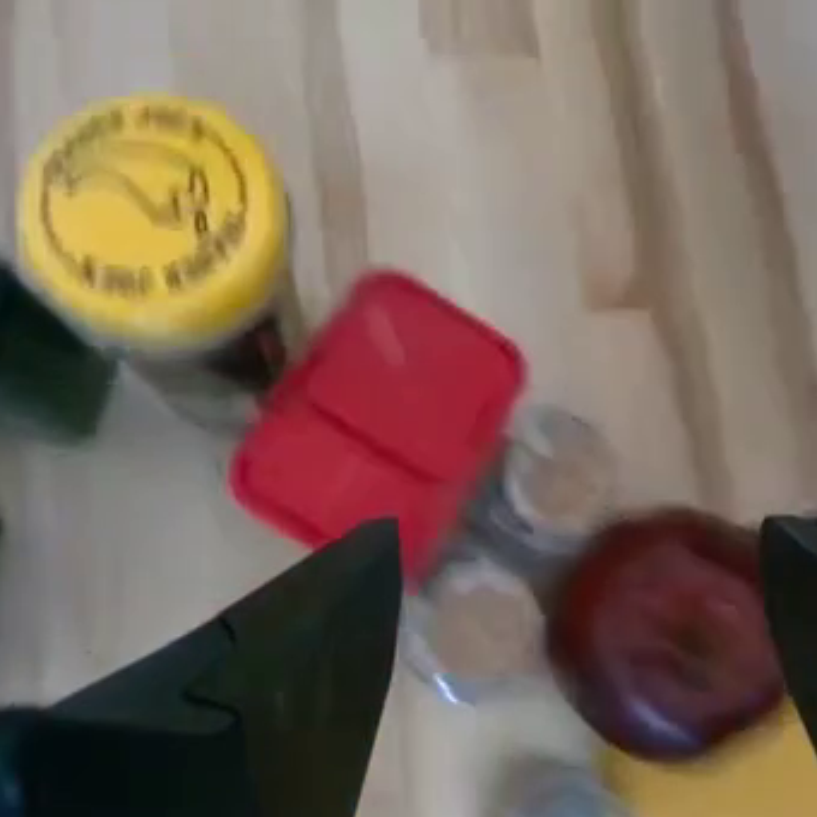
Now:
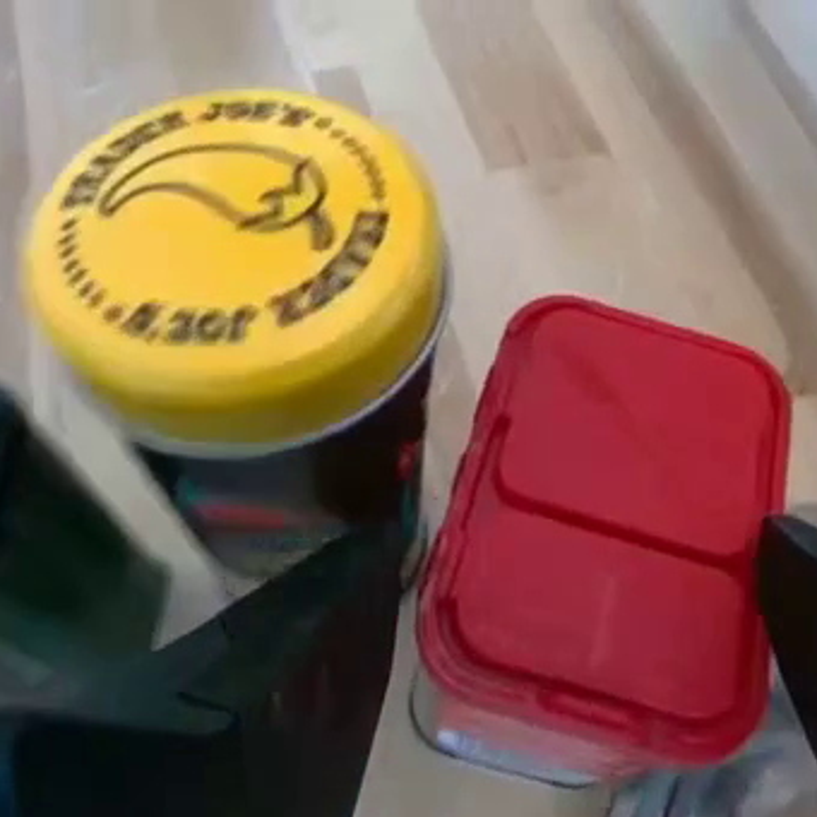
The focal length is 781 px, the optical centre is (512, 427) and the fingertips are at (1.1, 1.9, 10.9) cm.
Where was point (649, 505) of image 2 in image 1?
[397, 431]
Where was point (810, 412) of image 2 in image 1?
[632, 325]
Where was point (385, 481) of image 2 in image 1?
[253, 358]
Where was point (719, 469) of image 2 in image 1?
[450, 418]
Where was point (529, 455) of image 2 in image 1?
[330, 382]
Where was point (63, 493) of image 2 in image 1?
[38, 322]
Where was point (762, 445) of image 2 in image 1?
[485, 408]
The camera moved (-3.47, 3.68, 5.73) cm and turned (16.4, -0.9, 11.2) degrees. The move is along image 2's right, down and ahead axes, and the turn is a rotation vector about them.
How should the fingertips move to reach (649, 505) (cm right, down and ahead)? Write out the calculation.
In image 1: (397, 431)
Lens distortion: small
Without the rotation = (397, 431) rotated by (-16.4, 0.9, -11.2) degrees = (430, 682)
Shift in x = 430 - 649 = -219 px
Pixels from centre = 430 - 512 = -82 px
Depth = (focal length * move right - pixels from centre * move ahead) / shift = (781 * (-3.47) - (-82) * 5.73) / (-219) = (-2710.07 - (-469.86)) / (-219) = -2240.21 / (-219) = 10.2 cm
Right of the camera = (x - centre x) * depth / focal length = (649 - 512) * 10.2 / 781 = 1.8 cm
Down from the camera = (y - centre y) * depth / focal length = (505 - 427) * 10.2 / 781 = 1.0 cm
Offset = (right, down, depth) - fingertips = (1.8, 1.0, 10.2) - (1.1, 1.9, 10.9) = (0.7, -0.9, -0.7) cm
If I closed now, would that point be between the fingertips? maybe
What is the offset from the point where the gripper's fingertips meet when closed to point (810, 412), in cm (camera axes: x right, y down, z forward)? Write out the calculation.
In image 1: (632, 325)
Lens distortion: small
Without the rotation = (632, 325) rotated by (-16.4, 0.9, -11.2) degrees = (644, 526)
Shift in x = 644 - 810 = -166 px
Pixels from centre = 644 - 512 = 132 px
Depth = (focal length * move right - pixels from centre * move ahead) / shift = (781 * (-3.47) - 132 * 5.73) / (-166) = (-2710.07 - 756.36) / (-166) = -3466.43 / (-166) = 20.9 cm
Right of the camera = (x - centre x) * depth / focal length = (810 - 512) * 20.9 / 781 = 8.0 cm
Down from the camera = (y - centre y) * depth / focal length = (412 - 427) * 20.9 / 781 = -0.4 cm
Offset = (right, down, depth) - fingertips = (8.0, -0.4, 20.9) - (1.1, 1.9, 10.9) = (6.9, -2.3, 10.0) cm
If I closed now, would that point be between the fingertips? no
